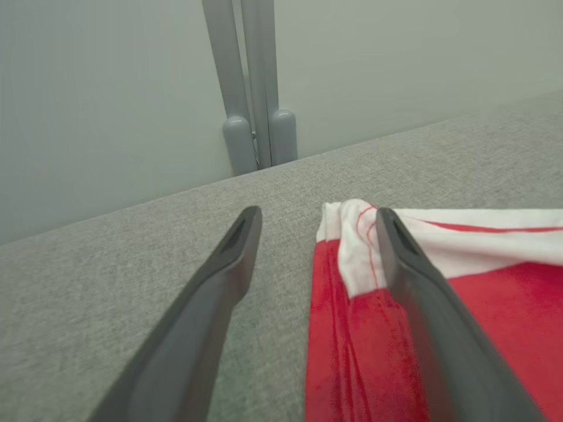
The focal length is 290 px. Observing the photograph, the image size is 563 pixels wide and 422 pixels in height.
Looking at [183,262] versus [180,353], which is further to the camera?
[183,262]

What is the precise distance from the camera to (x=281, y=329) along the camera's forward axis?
0.332ft

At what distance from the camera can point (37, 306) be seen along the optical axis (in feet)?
0.389

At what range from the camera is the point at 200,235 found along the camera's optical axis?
0.455 feet

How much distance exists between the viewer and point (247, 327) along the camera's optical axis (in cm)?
10.2

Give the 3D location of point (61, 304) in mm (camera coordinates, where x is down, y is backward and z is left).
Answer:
(36, -118, 85)

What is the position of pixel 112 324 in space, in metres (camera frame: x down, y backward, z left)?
(0.041, -0.109, 0.060)

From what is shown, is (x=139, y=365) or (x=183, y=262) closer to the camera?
(x=139, y=365)

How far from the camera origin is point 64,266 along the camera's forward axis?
13.3cm

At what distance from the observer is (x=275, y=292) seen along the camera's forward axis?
0.369 feet

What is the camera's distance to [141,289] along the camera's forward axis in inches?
4.69

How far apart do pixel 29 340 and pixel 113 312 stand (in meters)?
0.029

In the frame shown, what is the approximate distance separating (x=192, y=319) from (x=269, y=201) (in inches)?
3.68

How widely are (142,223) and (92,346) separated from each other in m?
0.062

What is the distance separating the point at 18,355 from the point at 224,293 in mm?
85

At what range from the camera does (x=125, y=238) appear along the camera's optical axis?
143 mm

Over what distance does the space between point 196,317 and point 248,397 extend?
0.039 m

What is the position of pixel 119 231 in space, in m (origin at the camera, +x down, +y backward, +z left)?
(0.010, -0.148, 0.079)

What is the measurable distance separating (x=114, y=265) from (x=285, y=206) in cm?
8.1

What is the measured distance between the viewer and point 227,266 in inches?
3.09
